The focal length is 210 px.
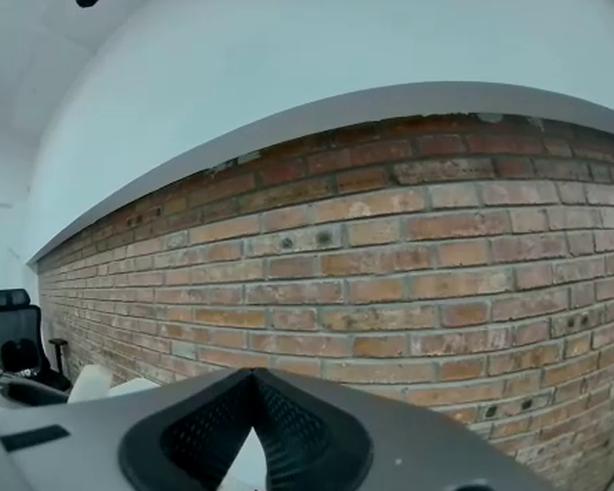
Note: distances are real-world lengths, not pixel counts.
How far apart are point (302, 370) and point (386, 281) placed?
26.8 cm

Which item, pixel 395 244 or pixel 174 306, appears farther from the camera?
pixel 174 306

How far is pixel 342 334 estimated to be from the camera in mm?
421

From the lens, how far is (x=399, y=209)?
0.425m

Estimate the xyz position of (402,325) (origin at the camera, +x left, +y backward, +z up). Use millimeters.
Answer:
(-197, -396, -154)

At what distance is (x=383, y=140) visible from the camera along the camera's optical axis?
1.459 ft

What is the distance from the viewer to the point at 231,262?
0.499m

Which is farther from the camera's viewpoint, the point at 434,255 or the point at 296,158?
the point at 296,158

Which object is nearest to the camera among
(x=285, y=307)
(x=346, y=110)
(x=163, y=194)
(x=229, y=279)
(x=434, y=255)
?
(x=346, y=110)

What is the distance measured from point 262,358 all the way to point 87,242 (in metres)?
1.108

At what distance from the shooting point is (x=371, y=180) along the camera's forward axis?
1.456 ft

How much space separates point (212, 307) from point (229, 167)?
387mm

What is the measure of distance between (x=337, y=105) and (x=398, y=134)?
0.165 meters

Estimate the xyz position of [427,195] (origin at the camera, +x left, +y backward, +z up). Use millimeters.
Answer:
(-248, -415, 103)

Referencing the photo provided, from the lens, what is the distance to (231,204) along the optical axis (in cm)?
51.6

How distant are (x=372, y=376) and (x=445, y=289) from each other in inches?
9.02

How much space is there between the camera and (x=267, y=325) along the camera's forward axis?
45.8 cm

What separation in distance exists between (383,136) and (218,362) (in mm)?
691

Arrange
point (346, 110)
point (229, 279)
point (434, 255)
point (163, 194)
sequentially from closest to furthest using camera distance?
point (346, 110), point (434, 255), point (229, 279), point (163, 194)

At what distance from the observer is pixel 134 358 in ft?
1.824

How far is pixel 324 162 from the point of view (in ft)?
1.543

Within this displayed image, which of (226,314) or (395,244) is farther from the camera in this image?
(226,314)

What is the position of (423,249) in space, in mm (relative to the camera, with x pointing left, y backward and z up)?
(-232, -407, -4)
